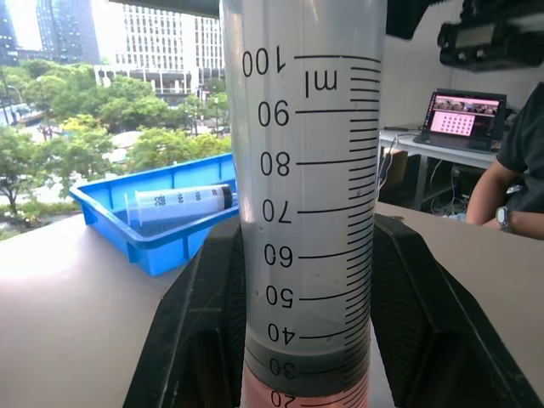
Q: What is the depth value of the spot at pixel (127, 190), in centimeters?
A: Approximately 51.1 cm
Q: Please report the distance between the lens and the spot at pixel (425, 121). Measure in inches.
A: Approximately 48.2 in
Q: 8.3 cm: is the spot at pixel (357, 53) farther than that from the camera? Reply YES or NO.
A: NO
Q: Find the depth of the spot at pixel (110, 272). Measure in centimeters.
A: Approximately 39.6 cm
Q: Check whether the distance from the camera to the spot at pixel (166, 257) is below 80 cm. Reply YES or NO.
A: YES
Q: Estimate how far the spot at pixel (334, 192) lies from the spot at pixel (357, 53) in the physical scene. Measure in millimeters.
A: Approximately 26 mm
